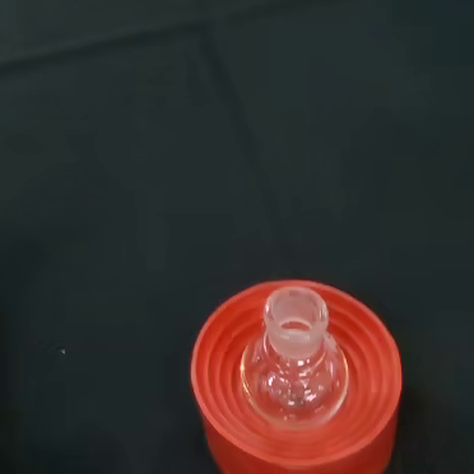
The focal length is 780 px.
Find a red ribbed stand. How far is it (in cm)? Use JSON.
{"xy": [354, 442], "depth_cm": 33.2}
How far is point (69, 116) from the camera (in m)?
0.596
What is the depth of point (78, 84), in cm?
62.2
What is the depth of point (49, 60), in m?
0.653
